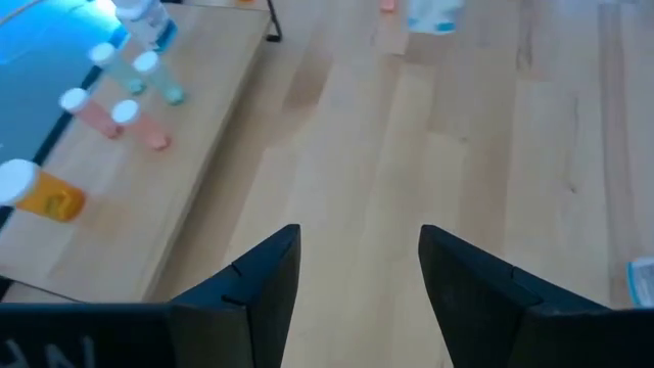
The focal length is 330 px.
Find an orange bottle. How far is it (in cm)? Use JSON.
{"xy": [35, 192], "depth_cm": 31.1}
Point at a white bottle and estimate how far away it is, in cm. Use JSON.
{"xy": [144, 16], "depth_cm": 39.6}
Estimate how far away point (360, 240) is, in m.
0.35
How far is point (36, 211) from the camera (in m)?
0.33
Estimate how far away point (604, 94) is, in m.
0.39
